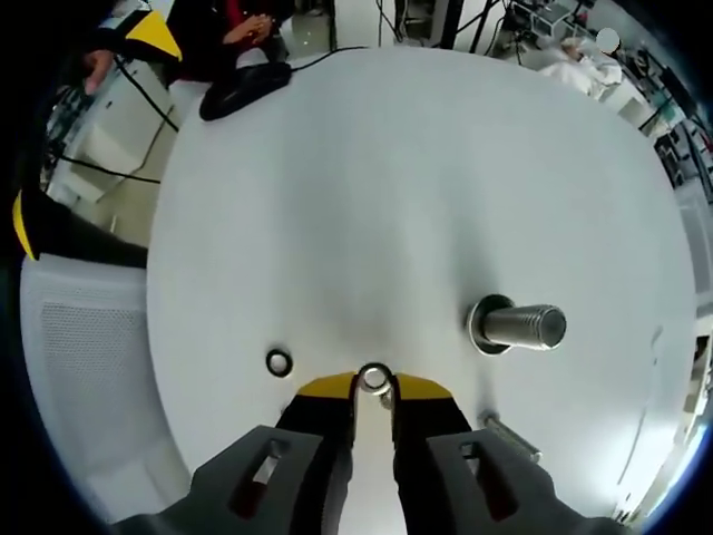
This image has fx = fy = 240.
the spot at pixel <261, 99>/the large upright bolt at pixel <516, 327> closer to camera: the large upright bolt at pixel <516, 327>
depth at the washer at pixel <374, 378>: 0.121 meters
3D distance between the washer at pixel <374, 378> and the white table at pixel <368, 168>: 0.135 meters
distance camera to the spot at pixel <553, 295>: 0.134 meters
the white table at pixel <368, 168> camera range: 0.156 meters
